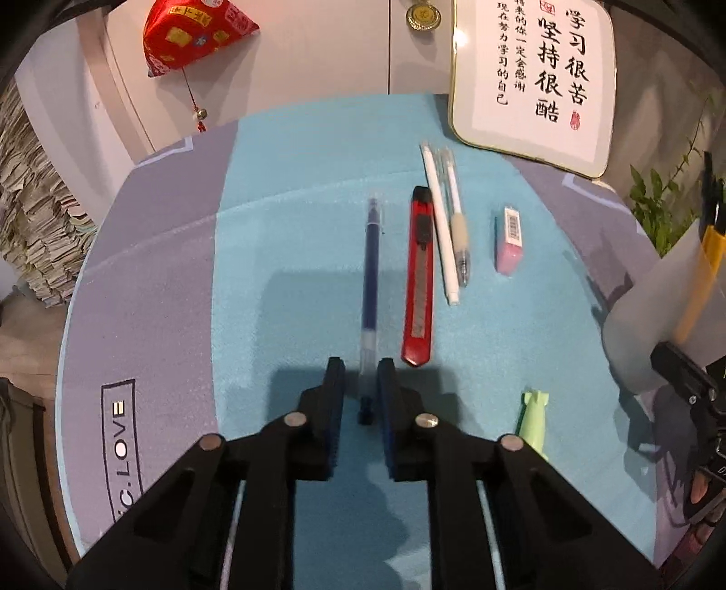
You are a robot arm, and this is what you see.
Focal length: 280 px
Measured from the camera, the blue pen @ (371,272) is 15 centimeters away.
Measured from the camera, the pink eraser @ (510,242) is 14 centimeters away.
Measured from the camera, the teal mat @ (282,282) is 15 centimeters away.
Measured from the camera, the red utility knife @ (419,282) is 15 centimeters away.
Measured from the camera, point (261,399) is 12 centimeters away.
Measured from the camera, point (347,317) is 14 centimeters away.
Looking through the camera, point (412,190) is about 19 centimeters away.
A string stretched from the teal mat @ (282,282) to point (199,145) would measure 24 centimeters.
